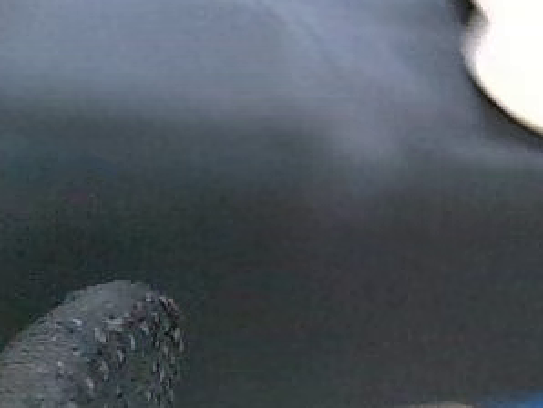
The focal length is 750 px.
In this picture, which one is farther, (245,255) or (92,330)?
(245,255)

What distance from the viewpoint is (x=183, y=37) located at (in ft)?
0.609

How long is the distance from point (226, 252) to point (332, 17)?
0.081 metres

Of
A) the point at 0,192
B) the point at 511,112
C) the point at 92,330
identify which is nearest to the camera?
the point at 92,330

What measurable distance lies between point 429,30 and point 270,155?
0.081 m

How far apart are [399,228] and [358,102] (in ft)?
0.110

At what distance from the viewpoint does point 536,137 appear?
19.5 cm

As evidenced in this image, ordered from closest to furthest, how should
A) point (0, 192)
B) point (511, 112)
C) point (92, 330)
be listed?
point (92, 330)
point (0, 192)
point (511, 112)

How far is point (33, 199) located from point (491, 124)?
0.381 feet

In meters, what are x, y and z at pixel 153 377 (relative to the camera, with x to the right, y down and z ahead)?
(-0.014, 0.021, 0.089)

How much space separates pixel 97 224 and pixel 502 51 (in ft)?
0.422

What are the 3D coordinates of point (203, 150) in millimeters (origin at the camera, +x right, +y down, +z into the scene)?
(-14, -11, 162)

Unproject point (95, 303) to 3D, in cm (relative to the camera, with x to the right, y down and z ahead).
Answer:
(-2.0, 1.2, 8.8)

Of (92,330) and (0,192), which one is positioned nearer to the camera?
(92,330)

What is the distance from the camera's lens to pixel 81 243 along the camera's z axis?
152 millimetres

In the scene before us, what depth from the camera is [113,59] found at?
0.174m

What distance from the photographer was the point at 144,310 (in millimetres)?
91

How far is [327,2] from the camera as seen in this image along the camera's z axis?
0.703 feet

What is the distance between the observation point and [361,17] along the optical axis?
8.38 inches

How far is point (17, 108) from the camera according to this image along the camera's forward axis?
156 millimetres

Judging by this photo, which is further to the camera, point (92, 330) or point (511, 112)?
point (511, 112)

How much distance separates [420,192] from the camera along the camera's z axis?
0.176m

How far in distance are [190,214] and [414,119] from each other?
66 millimetres
